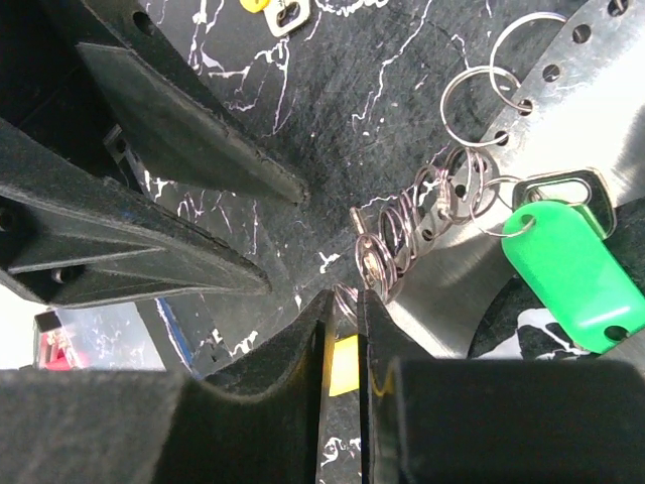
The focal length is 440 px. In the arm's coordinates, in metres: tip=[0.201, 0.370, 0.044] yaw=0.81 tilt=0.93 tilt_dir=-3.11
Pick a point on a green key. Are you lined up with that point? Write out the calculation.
Green key: at (562, 261)
Going straight down, the gripper lands at: (387, 280)
Gap right in the picture ~ 0.064 m
Gap up in the picture ~ 0.022 m
Picture right, in the arm's axes = (cos(yaw), sin(yaw)) = (cos(0.81), sin(0.81)) = (0.689, 0.724)
Picture up, in the arm's axes = (-sin(yaw), cos(yaw)) = (-0.724, 0.689)
Move = gap right * picture right + gap up * picture up = 0.064 * (0.689, 0.724) + 0.022 * (-0.724, 0.689) = (0.028, 0.061) m
Target = tip + move = (0.201, 0.370) + (0.028, 0.061) = (0.229, 0.431) m
Length of the move = sqrt(0.028**2 + 0.061**2) = 0.067 m
Lined up (within 0.02 m)? 0.067 >= 0.02, so no
